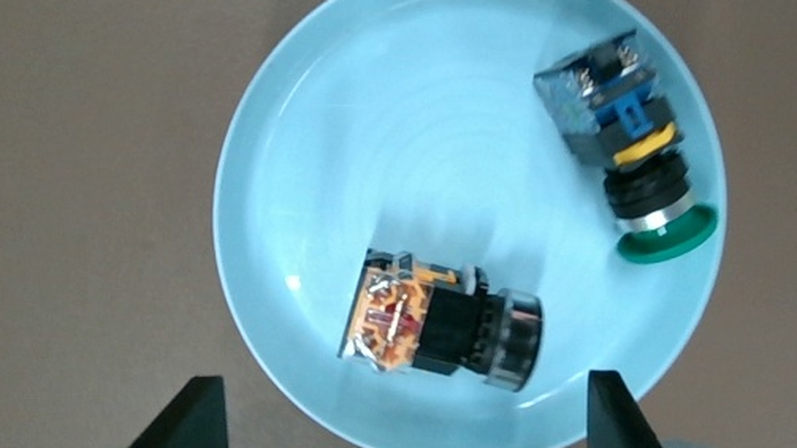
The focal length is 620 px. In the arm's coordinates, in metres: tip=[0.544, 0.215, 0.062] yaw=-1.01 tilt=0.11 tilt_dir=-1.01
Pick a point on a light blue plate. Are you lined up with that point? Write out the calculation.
Light blue plate: pixel (392, 129)
Spot straight below the gripper: (402, 324)
Gap right in the image ≈ -0.002 m
Gap up in the image ≈ 0.067 m
Image right, in the arm's axes = (cos(yaw), sin(yaw)) = (cos(-1.01), sin(-1.01)) = (0.532, -0.847)
Image up, in the arm's axes = (-sin(yaw), cos(yaw)) = (0.847, 0.532)
Move = gap right × image right + gap up × image up = -0.002 × (0.532, -0.847) + 0.067 × (0.847, 0.532) = (0.056, 0.037) m
New position = tip + move = (0.544, 0.215) + (0.056, 0.037) = (0.600, 0.252) m
Distance to move = √(0.056² + 0.037²) = 0.067 m
Lined up (within 0.02 m)? 0.067 ≥ 0.02, so no
